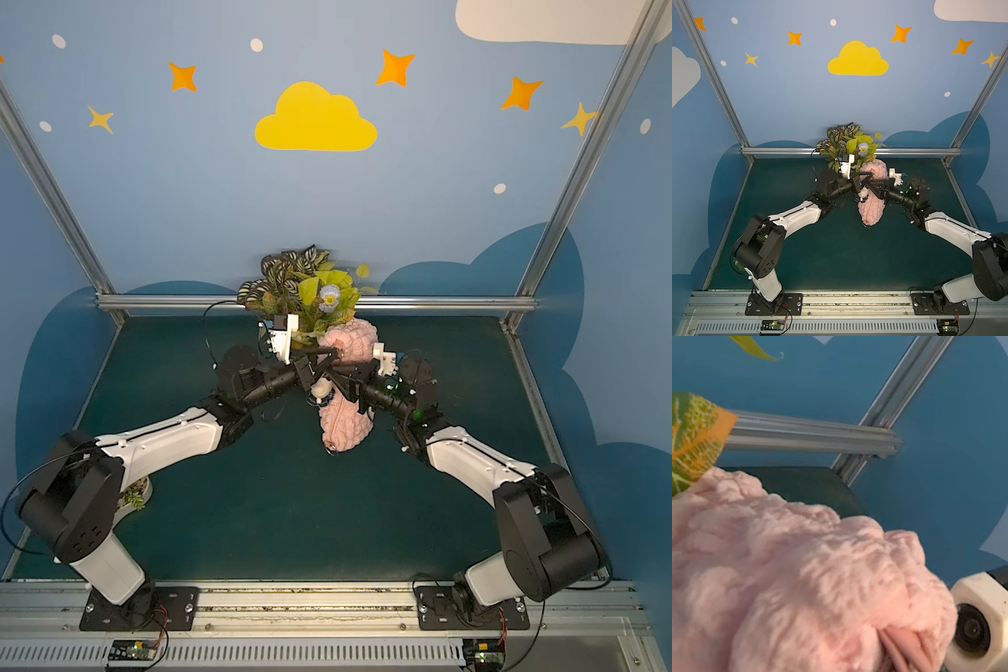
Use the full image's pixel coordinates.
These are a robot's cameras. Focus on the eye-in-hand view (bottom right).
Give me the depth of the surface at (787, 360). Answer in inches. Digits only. 20.8
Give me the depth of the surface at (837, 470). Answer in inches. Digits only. 28.3
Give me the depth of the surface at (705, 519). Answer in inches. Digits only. 6.4
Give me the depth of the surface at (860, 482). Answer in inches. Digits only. 30.3
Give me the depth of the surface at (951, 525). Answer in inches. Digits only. 26.2
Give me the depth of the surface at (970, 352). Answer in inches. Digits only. 24.7
